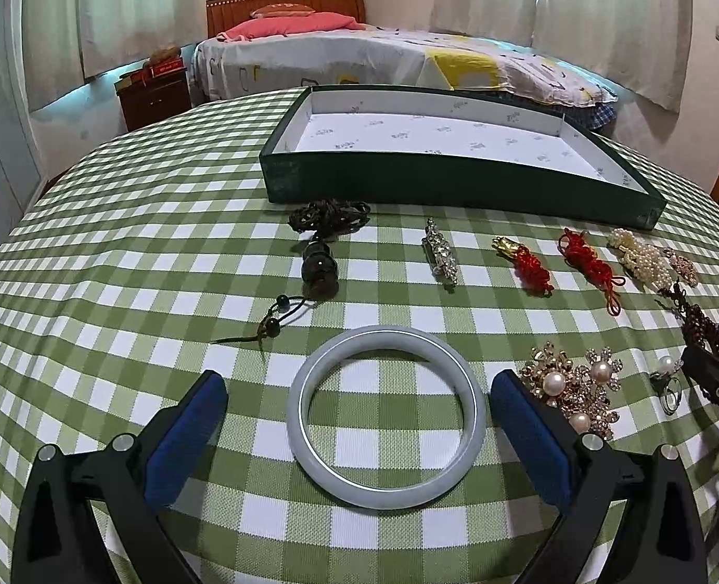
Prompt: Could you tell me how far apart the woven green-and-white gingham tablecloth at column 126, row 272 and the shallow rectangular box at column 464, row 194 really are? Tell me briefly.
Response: Close to 8.5 in.

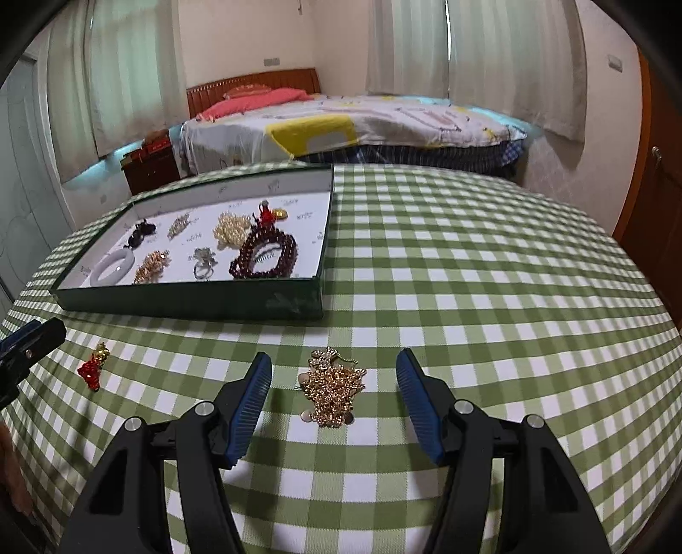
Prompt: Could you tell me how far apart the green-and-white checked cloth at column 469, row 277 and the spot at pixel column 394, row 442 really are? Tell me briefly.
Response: Close to 5.4 in.

